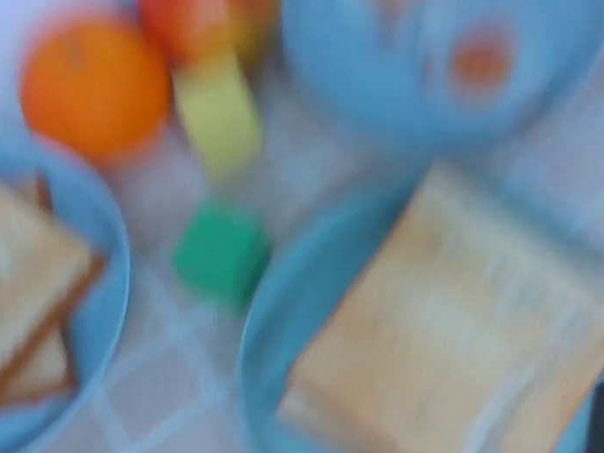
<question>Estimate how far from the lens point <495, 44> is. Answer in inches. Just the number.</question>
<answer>16.7</answer>
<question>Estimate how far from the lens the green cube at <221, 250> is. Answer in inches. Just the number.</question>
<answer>14.2</answer>
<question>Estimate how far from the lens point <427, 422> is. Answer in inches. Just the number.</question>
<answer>12.0</answer>
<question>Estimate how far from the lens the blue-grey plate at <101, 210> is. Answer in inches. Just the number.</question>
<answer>16.0</answer>
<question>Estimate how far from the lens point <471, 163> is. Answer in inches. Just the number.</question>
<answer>16.1</answer>
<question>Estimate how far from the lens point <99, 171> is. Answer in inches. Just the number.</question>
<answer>17.0</answer>
